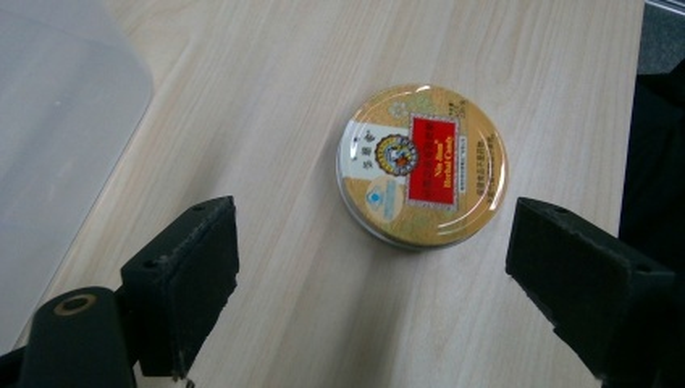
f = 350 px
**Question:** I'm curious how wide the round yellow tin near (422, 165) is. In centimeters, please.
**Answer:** roughly 7 centimeters

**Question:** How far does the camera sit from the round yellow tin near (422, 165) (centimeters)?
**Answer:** I'd estimate 14 centimeters.

